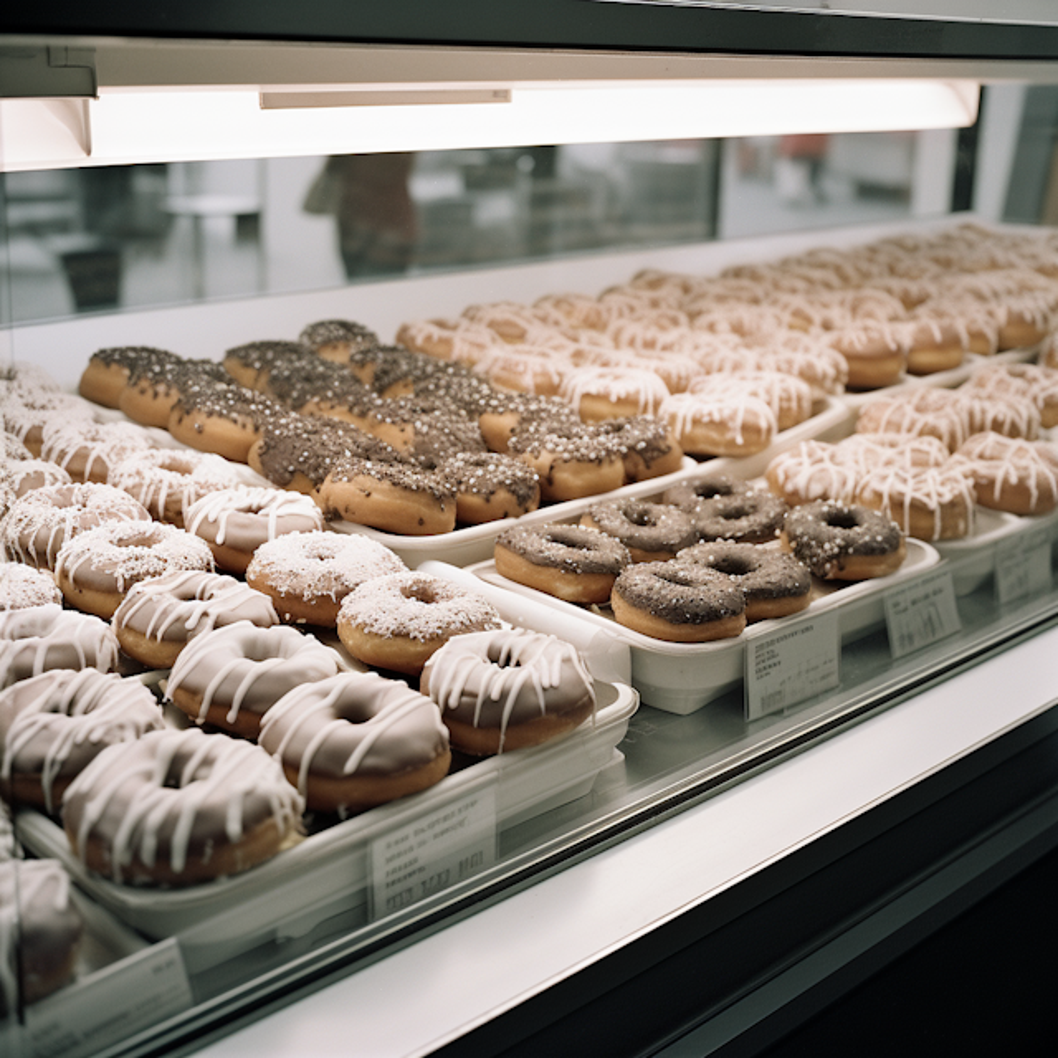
the price label card at (433, 852) camera distance: 76.4cm
camera-to-glazed donut at (179, 809) distance: 69.7cm
distant one of the surface at (660, 597), the surface at (75, 721): the surface at (660, 597)
distance camera to the surface at (181, 706): 80.6cm
lens-to-surface at (630, 885) distance: 79.4cm
